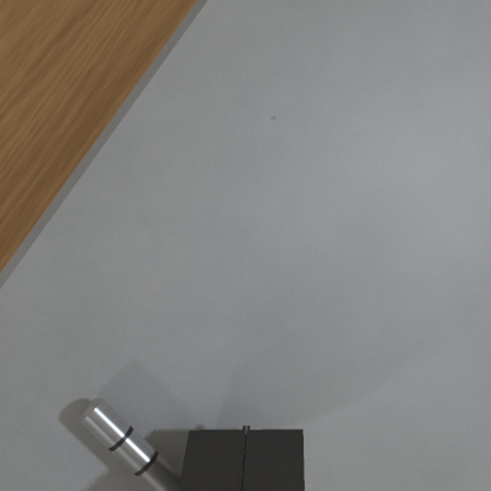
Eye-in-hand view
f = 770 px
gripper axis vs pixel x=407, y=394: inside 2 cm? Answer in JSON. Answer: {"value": false}
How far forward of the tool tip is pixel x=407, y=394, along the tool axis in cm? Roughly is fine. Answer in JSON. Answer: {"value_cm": 2}
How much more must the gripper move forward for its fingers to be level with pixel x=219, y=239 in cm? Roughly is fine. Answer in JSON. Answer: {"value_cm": 3}
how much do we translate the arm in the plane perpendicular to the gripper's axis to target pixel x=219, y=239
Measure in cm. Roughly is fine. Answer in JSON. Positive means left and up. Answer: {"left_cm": 1, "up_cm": 4}
